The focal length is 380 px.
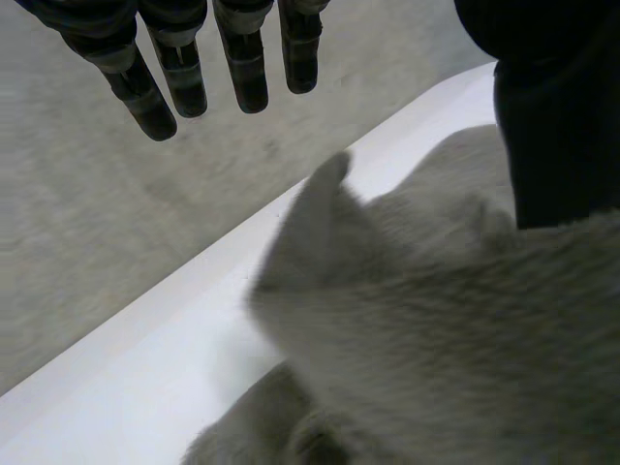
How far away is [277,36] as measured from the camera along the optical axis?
61.6 centimetres

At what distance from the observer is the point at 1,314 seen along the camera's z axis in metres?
0.451

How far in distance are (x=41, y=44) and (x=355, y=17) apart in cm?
50.2

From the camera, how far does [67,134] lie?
0.476 metres

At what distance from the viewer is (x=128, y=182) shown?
516 millimetres

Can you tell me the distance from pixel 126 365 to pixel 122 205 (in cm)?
23.7

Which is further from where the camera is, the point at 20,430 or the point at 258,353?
the point at 20,430

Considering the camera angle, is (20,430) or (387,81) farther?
(387,81)

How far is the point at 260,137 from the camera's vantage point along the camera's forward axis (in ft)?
2.005

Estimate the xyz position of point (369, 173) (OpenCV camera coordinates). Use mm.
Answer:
(78, -82, 505)

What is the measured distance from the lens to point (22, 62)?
449 millimetres

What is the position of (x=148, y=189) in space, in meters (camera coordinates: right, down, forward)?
(-0.227, -0.065, 0.529)

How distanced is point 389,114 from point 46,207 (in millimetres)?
596

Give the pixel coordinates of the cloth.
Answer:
(436, 328)

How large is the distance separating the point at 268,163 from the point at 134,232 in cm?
23.1

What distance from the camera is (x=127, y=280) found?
521 millimetres

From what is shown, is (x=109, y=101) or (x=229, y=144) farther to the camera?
(x=229, y=144)

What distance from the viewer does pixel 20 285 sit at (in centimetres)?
46.0
